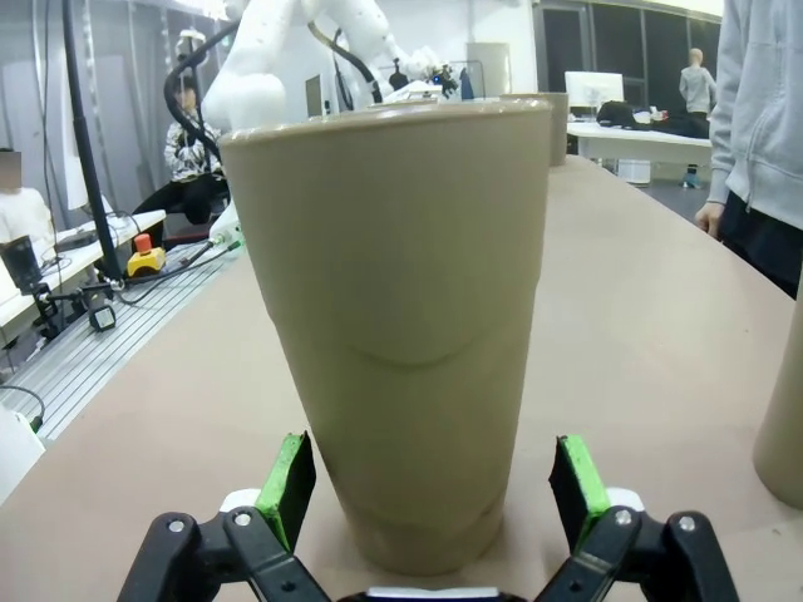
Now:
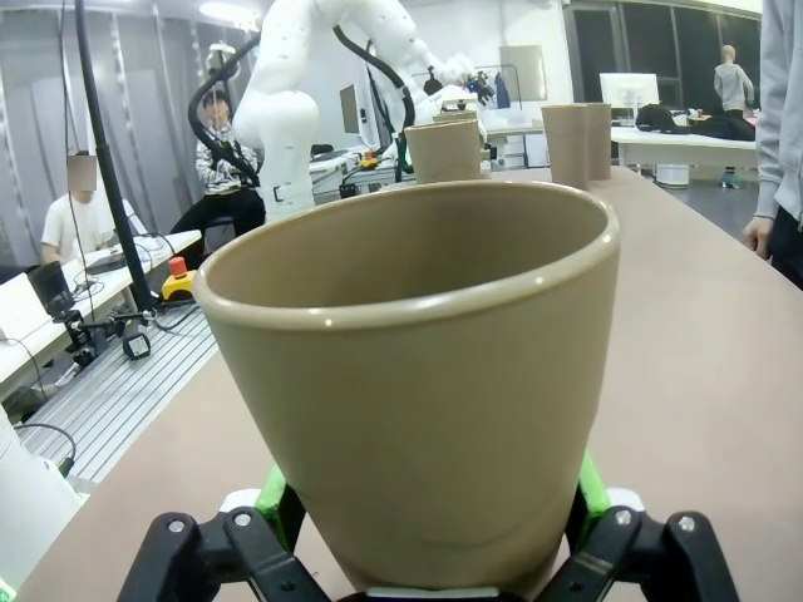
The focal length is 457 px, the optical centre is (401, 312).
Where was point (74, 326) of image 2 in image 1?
[42, 298]
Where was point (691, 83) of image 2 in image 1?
[657, 84]
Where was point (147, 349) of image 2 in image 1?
[112, 321]
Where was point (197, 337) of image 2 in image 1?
[161, 310]
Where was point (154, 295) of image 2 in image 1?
[121, 269]
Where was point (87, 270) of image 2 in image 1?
[55, 247]
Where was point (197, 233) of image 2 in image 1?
[162, 213]
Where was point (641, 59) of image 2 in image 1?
[608, 59]
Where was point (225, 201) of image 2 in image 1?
[182, 189]
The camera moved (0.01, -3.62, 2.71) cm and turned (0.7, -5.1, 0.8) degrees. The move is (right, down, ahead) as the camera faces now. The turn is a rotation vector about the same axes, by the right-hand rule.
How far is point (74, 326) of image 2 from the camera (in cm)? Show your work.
Match in image 1: (42, 298)
Lens distortion: too large to triangulate
Depth by eye ~ 72.2 cm
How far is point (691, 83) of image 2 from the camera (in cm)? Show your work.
Match in image 1: (657, 84)
Lens distortion: too large to triangulate
Depth by eye ~ 433.7 cm
